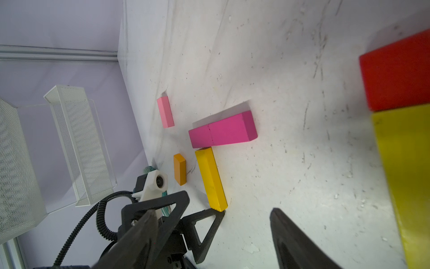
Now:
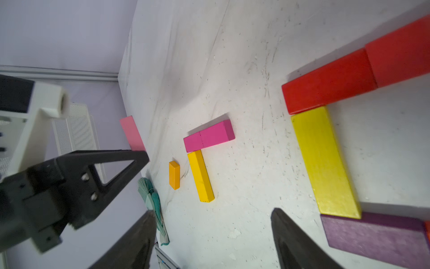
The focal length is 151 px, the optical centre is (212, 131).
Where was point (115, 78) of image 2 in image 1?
[115, 57]
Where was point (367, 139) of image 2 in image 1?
out of view
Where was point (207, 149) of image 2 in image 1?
[219, 147]
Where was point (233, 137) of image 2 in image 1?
[255, 136]
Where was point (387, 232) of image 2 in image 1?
out of view
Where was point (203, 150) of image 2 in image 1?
[213, 147]
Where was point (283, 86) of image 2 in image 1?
[361, 57]
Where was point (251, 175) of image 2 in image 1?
[279, 188]
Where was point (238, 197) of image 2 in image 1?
[259, 211]
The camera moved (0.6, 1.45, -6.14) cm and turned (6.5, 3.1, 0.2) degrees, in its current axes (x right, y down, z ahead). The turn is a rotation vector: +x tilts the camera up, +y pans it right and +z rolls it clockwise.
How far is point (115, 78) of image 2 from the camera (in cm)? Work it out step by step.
In image 1: (115, 57)
Lens distortion: small, but non-square pixels can throw off triangulation
Depth ≈ 70.3 cm
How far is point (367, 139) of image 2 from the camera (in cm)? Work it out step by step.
In image 1: out of view, so can't triangulate
Depth ≈ 12.2 cm
